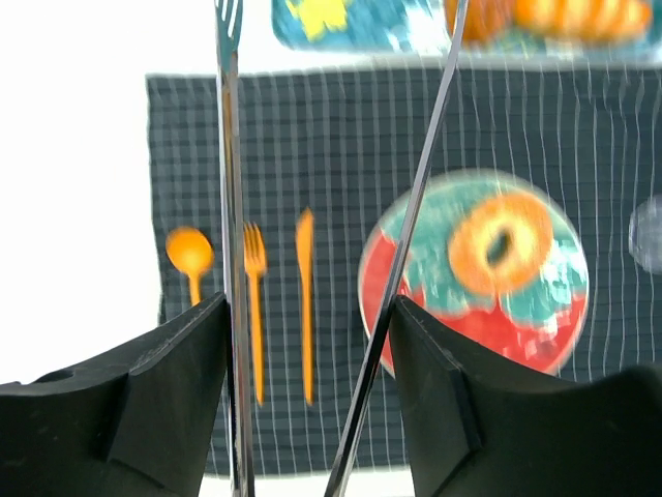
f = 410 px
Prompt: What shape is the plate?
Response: The plate is round.

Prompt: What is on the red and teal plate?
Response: A ring-shaped piece of bread is on the plate.

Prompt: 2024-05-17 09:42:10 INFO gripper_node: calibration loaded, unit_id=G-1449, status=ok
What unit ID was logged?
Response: The logged unit ID is G-1449.

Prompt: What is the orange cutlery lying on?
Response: A dark checked placemat.

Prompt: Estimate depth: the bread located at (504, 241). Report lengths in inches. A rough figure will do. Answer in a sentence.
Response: Relative to the camera, the bread located at (504, 241) sits at a depth of 14 inches.

